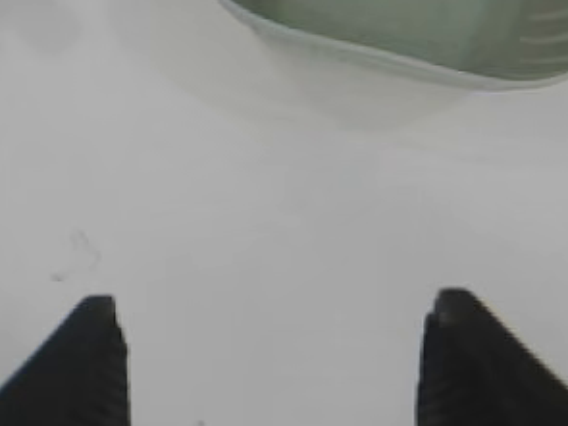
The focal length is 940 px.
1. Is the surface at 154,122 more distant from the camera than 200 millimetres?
Yes.
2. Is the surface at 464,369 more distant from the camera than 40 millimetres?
Yes.
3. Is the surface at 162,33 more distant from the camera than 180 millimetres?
Yes.
